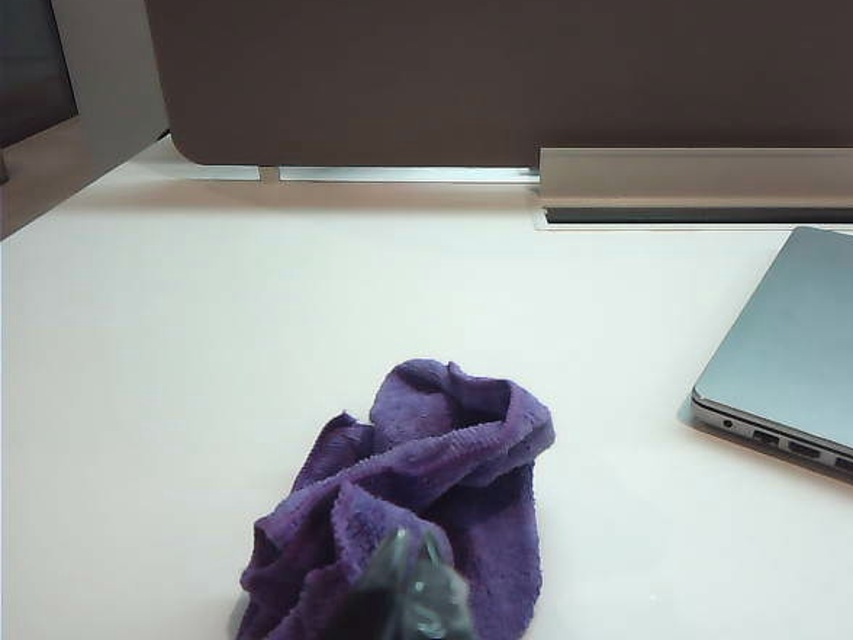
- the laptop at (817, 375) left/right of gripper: right
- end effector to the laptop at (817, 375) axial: 26.4 cm
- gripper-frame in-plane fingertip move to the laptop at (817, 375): 21.3 cm to the right and 15.8 cm down
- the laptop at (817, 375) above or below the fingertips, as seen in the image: above
